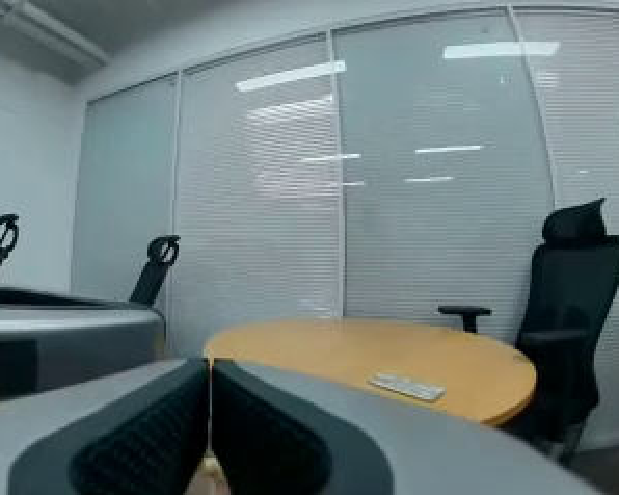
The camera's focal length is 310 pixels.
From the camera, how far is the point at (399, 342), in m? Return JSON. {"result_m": 1.14}
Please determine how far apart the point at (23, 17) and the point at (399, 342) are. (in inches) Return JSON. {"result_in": 121}
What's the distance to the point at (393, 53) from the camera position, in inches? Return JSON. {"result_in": 63}
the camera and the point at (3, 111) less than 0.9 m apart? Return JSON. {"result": false}
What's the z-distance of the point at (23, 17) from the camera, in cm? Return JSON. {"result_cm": 127}
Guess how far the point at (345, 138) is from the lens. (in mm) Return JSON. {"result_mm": 1676}
